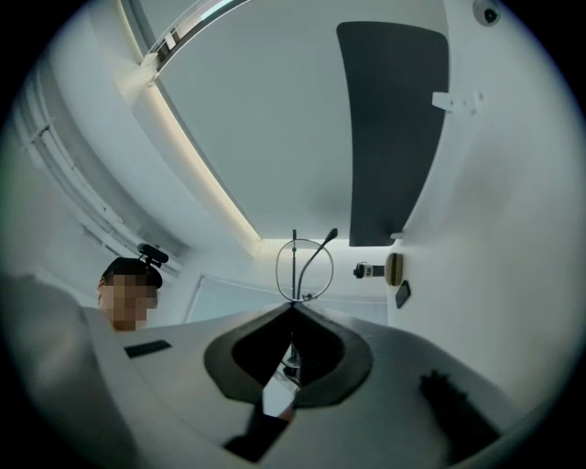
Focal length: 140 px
How do the spot at (309,251) and the spot at (355,181) compare, which is closer to the camera?
1. the spot at (309,251)
2. the spot at (355,181)
Answer:
2
Is the spot at (242,221) in front of the spot at (415,248), as seen from the camera?
1. Yes
2. No
Answer:
2
Check whether the distance from the camera to the spot at (289,192) is below 31 centimetres.
1. No
2. Yes
Answer:
1
Please estimate how far the spot at (242,221) lies from the spot at (276,189).
1. 45.4 centimetres
2. 95.1 centimetres
Answer:
1
Can you tell if the spot at (277,179) is more than 200 centimetres away from the camera?
1. Yes
2. No
Answer:
2
What's the as-the-crow-flies distance from the spot at (355,181) to the spot at (415,248)?
1. 35.2 centimetres
2. 19.9 centimetres
Answer:
1
please estimate depth for the spot at (276,189)
1. 150.9 centimetres
2. 70.7 centimetres
3. 33.1 centimetres
Answer:
2
